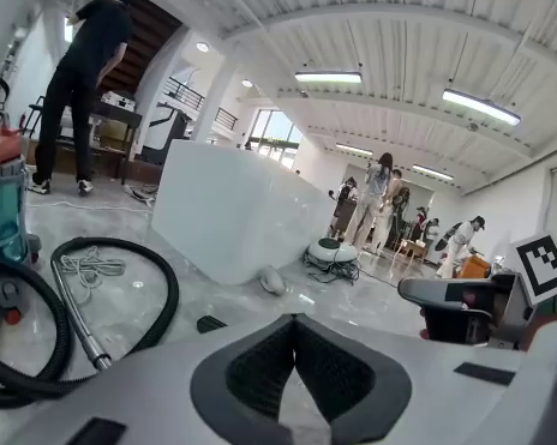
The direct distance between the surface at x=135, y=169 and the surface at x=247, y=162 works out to 2.55m.
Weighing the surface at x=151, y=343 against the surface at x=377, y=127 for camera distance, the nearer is the surface at x=151, y=343.
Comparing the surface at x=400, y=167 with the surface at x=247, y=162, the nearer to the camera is the surface at x=247, y=162.
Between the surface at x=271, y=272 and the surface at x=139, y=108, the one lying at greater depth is the surface at x=139, y=108.
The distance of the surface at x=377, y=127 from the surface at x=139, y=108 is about 5.02m.
